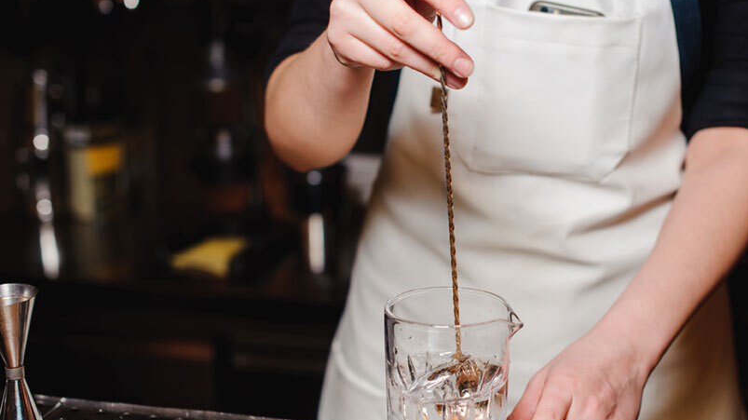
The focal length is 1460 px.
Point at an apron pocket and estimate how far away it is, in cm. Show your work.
Position in the image: (552, 93)
Edge pixels: (480, 171), (625, 19)
Size in pixels = √((625 - 480)² + (171 - 19)²) = 210 px
Actual size ≈ 19.1 cm
Depth = focal length × actual size / size in pixels = 1460 × 19.1 / 210 = 132.8 cm
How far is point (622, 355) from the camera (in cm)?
111.1
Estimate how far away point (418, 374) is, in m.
0.997
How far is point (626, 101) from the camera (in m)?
1.342
